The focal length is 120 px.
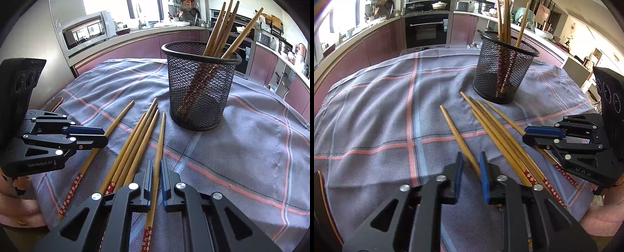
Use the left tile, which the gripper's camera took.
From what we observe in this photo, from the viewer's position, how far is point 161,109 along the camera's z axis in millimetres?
182

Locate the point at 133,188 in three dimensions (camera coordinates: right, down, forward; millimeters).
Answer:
(-16, 38, 76)

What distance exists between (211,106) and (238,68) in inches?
89.76

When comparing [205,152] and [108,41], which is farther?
[108,41]

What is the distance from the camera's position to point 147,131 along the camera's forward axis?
0.16 meters

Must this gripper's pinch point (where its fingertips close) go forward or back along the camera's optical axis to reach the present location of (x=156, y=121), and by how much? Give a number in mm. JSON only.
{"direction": "forward", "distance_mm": 39}

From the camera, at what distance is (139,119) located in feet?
0.57

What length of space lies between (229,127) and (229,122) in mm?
11

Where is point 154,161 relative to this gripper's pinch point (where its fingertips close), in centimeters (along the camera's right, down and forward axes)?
(-0.2, -0.6, 0.3)

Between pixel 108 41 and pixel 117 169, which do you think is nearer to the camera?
pixel 117 169

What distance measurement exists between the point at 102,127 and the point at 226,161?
0.590 feet

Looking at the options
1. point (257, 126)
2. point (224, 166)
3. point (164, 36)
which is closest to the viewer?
point (224, 166)

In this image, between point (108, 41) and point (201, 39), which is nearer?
point (108, 41)

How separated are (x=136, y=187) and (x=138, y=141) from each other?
76 mm

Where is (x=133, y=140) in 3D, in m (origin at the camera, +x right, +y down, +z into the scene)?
(-0.028, 0.008, 0.149)

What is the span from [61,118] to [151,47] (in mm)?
925

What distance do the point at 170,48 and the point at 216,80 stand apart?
0.07m

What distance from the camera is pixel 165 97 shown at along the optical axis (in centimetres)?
19.7

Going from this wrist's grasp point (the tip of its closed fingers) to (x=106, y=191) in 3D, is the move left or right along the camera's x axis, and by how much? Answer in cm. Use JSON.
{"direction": "left", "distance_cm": 5.5}

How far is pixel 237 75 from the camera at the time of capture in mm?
1588

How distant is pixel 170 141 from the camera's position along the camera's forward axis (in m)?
0.14

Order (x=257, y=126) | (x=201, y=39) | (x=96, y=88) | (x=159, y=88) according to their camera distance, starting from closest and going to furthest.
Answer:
(x=257, y=126) < (x=159, y=88) < (x=96, y=88) < (x=201, y=39)

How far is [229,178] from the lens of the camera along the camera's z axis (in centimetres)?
10.6

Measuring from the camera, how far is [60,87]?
0.36 meters

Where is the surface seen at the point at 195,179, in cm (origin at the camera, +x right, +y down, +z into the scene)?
(4.1, 4.7, 11.3)

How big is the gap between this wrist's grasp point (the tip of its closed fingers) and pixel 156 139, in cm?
3.6

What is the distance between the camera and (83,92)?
264mm
